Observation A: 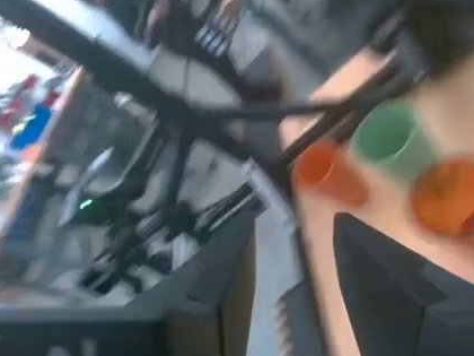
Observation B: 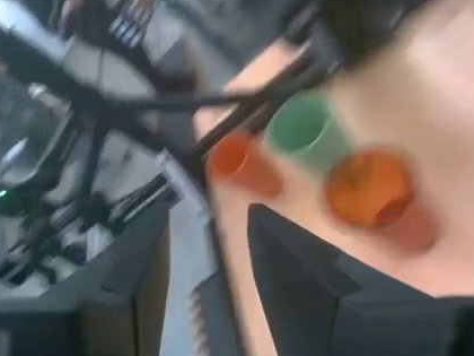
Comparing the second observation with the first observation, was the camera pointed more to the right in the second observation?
Yes
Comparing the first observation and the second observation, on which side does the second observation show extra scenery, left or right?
Right
